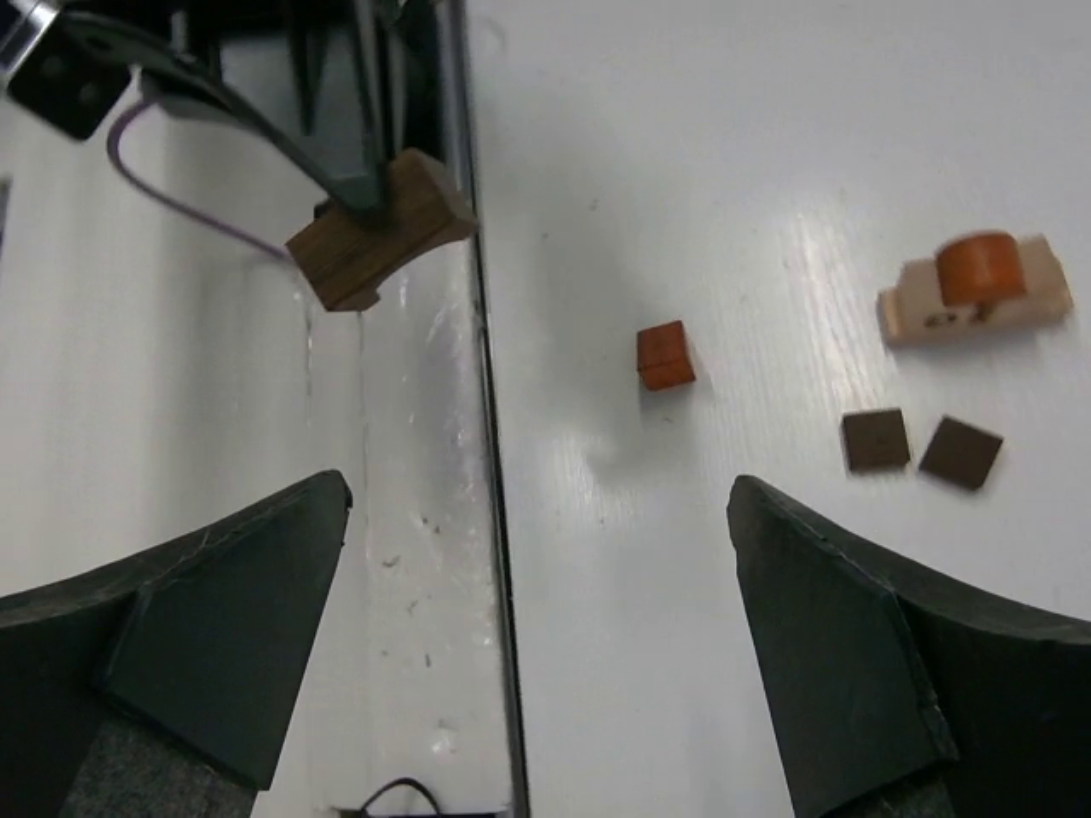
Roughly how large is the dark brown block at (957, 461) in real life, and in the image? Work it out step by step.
True size ≈ 3.1 cm
Edge pixels: (949, 480), (972, 427)
Size in the image = sqrt((972 - 949)^2 + (480 - 427)^2) = 58 px
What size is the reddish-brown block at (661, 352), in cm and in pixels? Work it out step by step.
True size ≈ 3.7 cm
Edge pixels: (656, 327), (669, 387)
Size in the image = sqrt((669 - 656)^2 + (387 - 327)^2) = 61 px
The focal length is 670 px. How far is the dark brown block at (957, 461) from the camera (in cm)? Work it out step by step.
Depth = focal length * true size / size in the image = 670 * 3.1 / 58 = 35.8 cm
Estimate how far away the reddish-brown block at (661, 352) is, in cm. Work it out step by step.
Depth = focal length * true size / size in the image = 670 * 3.7 / 61 = 40.6 cm
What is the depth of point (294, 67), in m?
0.226
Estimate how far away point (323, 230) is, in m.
0.237
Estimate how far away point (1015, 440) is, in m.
0.349
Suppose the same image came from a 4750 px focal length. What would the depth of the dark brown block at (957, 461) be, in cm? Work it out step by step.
Depth = focal length * true size / size in the image = 4750 * 3.1 / 58 = 253.9 cm
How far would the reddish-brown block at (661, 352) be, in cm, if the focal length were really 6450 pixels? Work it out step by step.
Depth = focal length * true size / size in the image = 6450 * 3.7 / 61 = 391.2 cm
